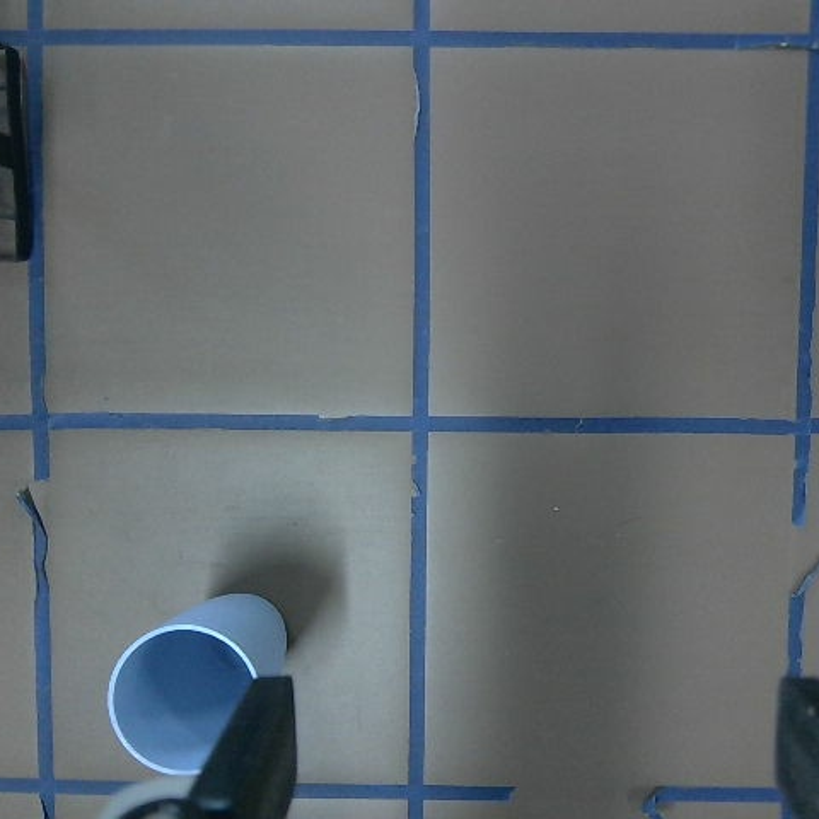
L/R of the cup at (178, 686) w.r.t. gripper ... left
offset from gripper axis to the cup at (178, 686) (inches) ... 6.6 left, then 4.6 down
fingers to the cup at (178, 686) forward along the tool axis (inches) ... 9.9
